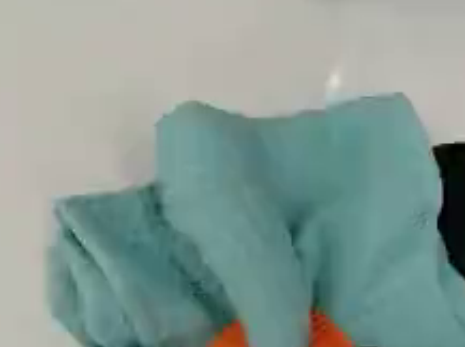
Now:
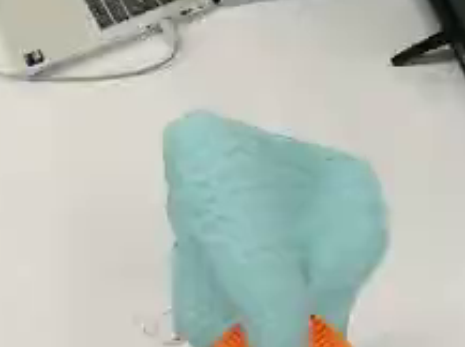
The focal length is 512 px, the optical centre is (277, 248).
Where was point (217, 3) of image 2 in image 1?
out of view
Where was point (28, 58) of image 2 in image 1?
out of view
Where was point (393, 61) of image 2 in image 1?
out of view
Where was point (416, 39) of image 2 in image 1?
out of view
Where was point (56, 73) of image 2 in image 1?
out of view
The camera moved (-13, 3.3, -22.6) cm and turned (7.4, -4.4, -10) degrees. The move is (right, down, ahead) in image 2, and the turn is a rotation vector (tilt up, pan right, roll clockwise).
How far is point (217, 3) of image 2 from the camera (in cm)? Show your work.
In image 1: out of view, so can't triangulate
Estimated depth ~ 57.5 cm
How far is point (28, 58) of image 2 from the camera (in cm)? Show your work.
In image 1: out of view, so can't triangulate
Estimated depth ~ 52.8 cm
